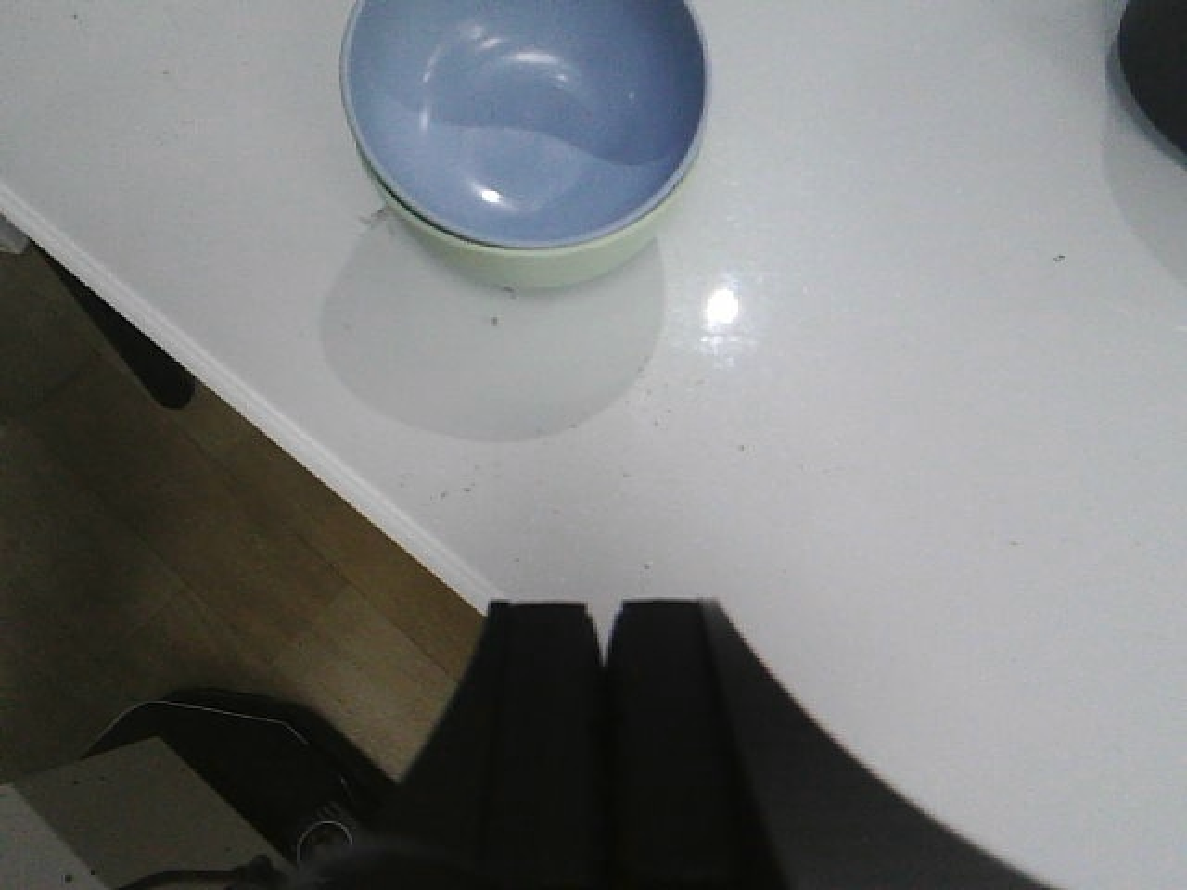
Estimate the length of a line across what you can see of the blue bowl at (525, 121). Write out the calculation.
True span ≈ 12.8 cm
Opposite edges: (349, 124), (701, 124)
Span in the image = 701 − 349 = 352 px
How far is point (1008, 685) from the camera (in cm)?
32.0
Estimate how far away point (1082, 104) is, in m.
0.435
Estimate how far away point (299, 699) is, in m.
1.083
